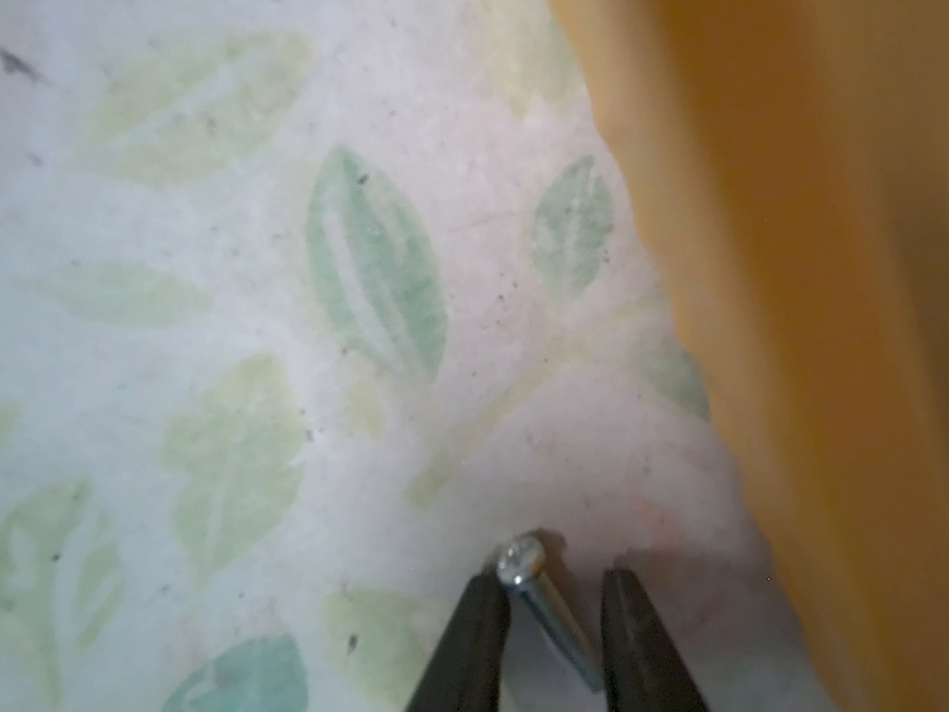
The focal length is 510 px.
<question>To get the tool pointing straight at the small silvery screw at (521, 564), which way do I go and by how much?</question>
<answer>0.4 centimeters left, 0.5 centimeters up</answer>
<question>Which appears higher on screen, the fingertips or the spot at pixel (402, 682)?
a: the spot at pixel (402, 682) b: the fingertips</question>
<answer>b</answer>
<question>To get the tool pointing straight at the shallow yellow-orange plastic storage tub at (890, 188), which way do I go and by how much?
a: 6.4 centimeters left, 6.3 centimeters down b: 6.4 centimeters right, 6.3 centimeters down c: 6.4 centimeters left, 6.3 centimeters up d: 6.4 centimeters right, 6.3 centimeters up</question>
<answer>d</answer>
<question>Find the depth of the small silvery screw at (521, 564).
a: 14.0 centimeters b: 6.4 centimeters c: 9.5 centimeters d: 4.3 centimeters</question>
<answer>c</answer>
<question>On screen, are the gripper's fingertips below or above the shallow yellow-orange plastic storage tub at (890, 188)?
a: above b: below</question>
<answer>b</answer>
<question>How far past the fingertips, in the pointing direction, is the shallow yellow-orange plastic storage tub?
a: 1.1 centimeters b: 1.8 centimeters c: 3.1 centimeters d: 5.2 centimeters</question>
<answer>c</answer>
